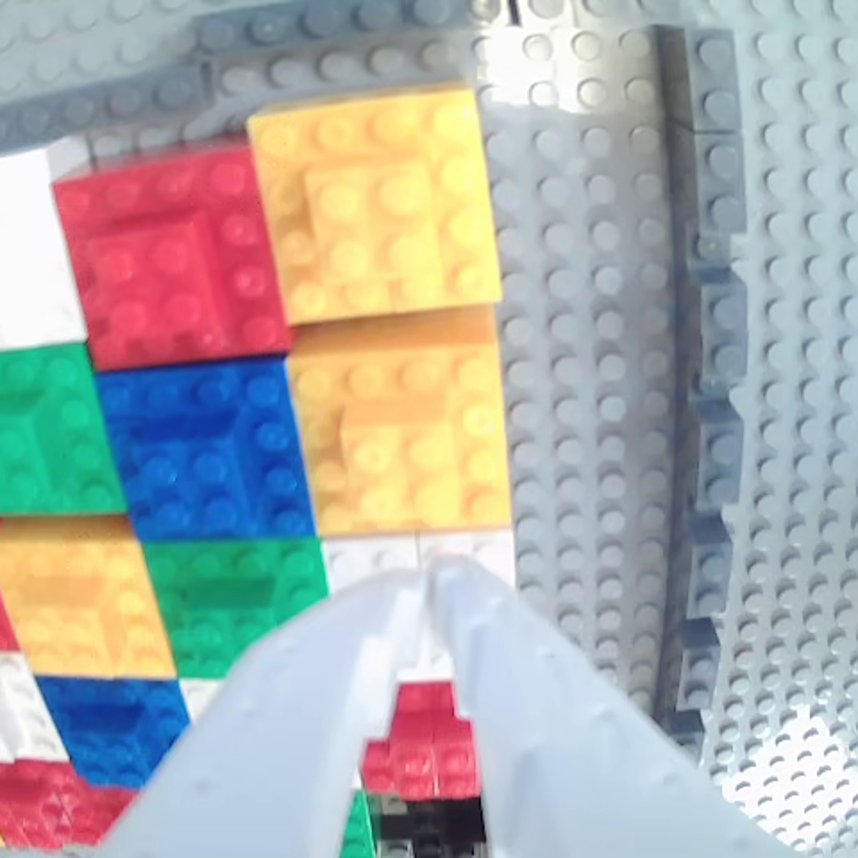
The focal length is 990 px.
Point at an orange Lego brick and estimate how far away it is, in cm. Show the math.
Position in the image: (401, 415)
Endpoints: (302, 430), (503, 415)
Apparent span = √((503 - 302)² + (430 - 415)²) = 202 px
True span ≈ 3.1 cm
Depth = focal length × true span / apparent span = 990 × 3.1 / 202 = 15.2 cm
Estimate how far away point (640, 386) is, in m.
0.17
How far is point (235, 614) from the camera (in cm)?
15.7
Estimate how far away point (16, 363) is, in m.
0.15
